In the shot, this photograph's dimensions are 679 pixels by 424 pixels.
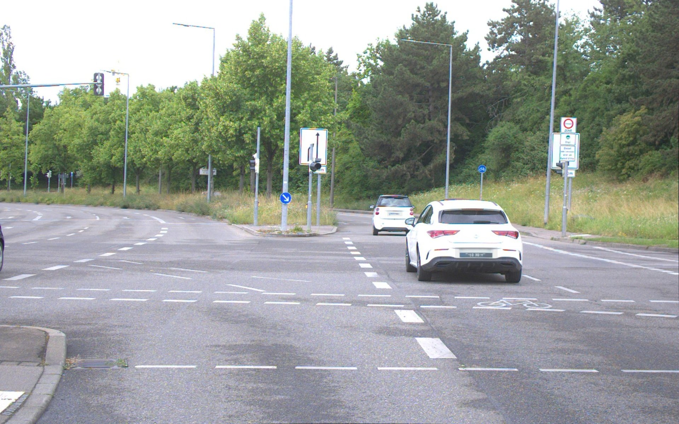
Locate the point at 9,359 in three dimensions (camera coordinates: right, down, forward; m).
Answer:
(-2.77, 1.28, 10.24)

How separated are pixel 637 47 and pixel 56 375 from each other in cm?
7129

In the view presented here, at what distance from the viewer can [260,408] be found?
27.5ft

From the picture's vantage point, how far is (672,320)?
15.0 metres

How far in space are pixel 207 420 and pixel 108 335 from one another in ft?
14.9

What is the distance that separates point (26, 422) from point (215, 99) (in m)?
62.7

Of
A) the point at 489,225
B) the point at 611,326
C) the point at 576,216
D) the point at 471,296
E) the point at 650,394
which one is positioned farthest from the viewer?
the point at 576,216

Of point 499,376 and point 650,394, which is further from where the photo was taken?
point 499,376

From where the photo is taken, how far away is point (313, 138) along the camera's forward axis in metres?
53.3

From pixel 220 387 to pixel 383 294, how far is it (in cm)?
906

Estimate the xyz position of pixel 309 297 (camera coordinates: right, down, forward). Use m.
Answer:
(-0.39, 1.29, 17.45)

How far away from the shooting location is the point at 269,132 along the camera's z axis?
2056 inches

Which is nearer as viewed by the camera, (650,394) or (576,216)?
(650,394)

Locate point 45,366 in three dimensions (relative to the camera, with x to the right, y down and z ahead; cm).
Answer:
(-243, 132, 1009)

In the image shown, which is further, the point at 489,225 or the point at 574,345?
the point at 489,225

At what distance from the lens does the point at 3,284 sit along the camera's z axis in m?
18.9

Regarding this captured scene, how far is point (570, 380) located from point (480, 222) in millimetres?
10353

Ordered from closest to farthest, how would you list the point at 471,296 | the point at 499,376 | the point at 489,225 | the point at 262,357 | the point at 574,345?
the point at 499,376, the point at 262,357, the point at 574,345, the point at 471,296, the point at 489,225

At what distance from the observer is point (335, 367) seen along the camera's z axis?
10.5 meters

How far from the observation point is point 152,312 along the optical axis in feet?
48.4

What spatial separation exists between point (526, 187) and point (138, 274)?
2348 inches

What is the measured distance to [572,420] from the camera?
814 centimetres

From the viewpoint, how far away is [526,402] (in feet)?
28.9
